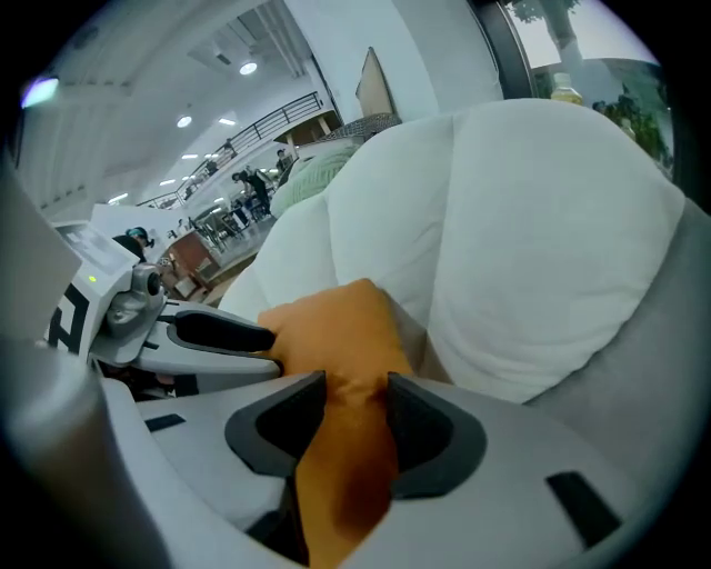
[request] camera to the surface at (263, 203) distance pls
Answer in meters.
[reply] 3.58 meters.
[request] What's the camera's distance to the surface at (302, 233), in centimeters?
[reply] 32 centimeters.
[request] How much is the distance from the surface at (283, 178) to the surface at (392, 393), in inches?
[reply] 34 inches.
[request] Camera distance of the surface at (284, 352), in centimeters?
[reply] 13 centimeters.
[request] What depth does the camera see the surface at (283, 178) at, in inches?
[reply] 25 inches.
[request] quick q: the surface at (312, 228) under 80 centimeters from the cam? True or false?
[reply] True.
